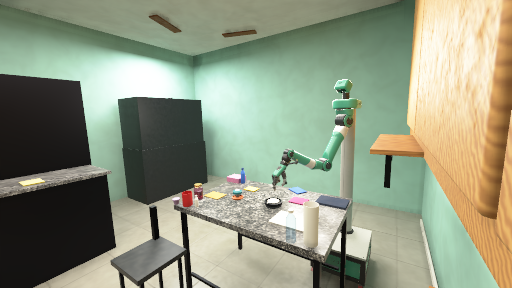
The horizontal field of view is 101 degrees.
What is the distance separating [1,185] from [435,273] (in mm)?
4037

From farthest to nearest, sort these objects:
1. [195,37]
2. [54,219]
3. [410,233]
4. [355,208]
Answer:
[195,37] > [355,208] > [410,233] > [54,219]

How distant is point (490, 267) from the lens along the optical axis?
0.307 meters

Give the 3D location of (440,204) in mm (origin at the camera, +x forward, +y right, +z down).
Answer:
(1910, 1672, 548)

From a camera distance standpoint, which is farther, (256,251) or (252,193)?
(256,251)

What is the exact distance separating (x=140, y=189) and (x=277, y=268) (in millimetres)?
2794

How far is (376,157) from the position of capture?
3249 millimetres

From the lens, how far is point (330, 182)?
12.109 feet

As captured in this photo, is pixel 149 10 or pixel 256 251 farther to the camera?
pixel 149 10

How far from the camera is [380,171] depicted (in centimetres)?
324.4

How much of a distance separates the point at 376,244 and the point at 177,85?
470.5 cm

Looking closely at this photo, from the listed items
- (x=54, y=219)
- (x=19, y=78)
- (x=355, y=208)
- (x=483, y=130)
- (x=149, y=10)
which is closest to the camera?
(x=483, y=130)

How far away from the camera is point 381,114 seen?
123.59 inches

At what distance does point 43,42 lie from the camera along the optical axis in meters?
2.985

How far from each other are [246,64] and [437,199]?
3.708 metres

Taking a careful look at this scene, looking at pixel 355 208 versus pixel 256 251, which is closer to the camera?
pixel 256 251

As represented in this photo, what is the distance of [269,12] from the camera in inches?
120.40

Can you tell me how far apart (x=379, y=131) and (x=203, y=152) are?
3.360 meters

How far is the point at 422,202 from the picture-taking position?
3003 millimetres

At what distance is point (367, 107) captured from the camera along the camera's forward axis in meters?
3.228

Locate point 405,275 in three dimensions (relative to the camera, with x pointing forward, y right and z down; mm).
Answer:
(1919, 1361, 1197)

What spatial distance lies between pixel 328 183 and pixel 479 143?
11.969 ft

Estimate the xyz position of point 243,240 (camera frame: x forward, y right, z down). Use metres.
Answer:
(2.524, -0.150, 1.155)
